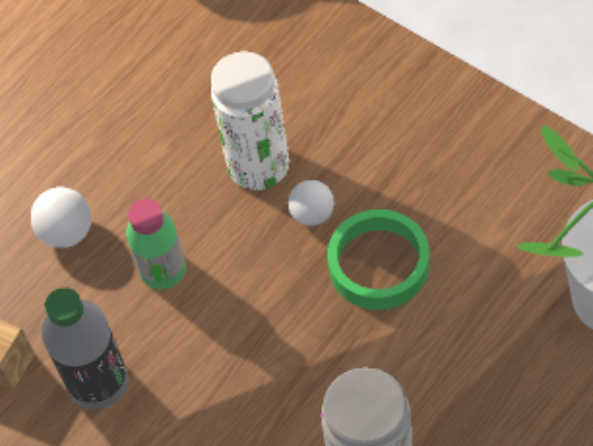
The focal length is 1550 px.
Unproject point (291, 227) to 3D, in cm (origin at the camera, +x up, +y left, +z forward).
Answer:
(-0.5, 0.5, 147.0)

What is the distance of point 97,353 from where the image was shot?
1.31 m

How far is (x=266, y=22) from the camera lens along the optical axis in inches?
62.95

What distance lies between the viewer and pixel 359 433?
1.20 meters

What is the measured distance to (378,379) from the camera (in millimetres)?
1223

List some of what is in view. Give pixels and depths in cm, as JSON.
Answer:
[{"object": "ball", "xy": [61, 218], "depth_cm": 143.5}, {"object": "jar", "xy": [369, 439], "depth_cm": 119.8}]

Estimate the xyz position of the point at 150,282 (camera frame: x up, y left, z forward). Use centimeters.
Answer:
(-5.5, 13.6, 143.9)

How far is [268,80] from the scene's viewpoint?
1.38 meters

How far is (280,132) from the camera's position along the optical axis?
4.712 ft

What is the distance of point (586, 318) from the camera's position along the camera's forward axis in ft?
4.52

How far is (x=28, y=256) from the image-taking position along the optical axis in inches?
58.16
